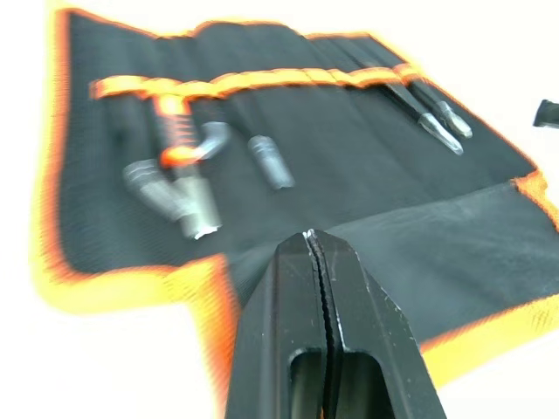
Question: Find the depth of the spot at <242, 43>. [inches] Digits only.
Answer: 8.1

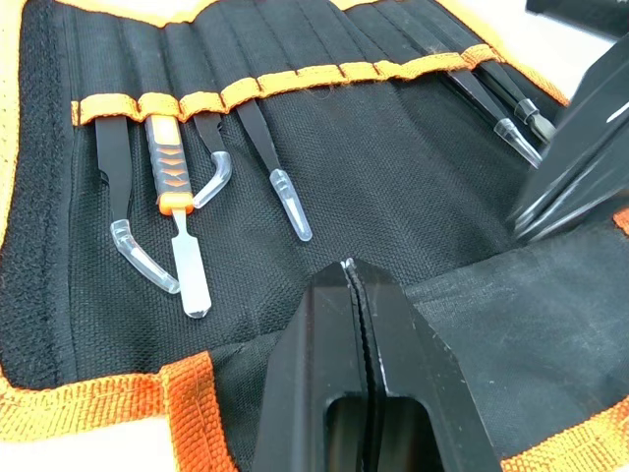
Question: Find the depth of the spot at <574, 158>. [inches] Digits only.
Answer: 3.4

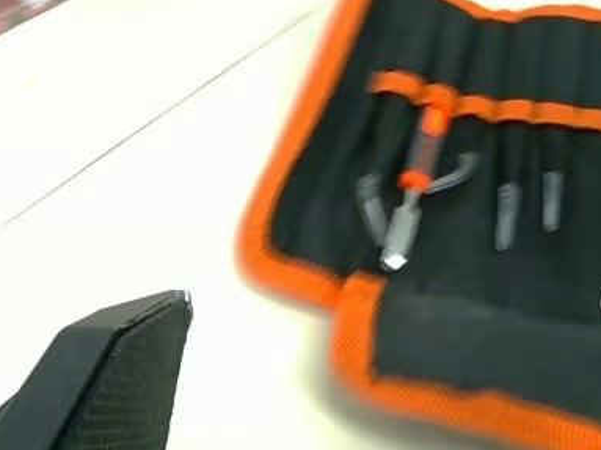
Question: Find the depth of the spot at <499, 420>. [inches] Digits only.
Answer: 6.3

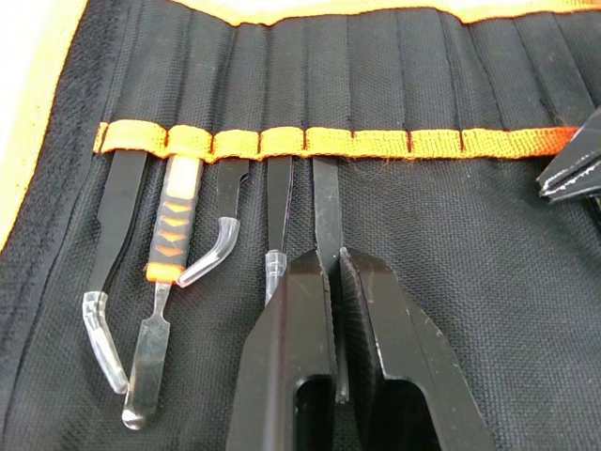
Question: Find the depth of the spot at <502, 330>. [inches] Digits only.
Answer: 3.5

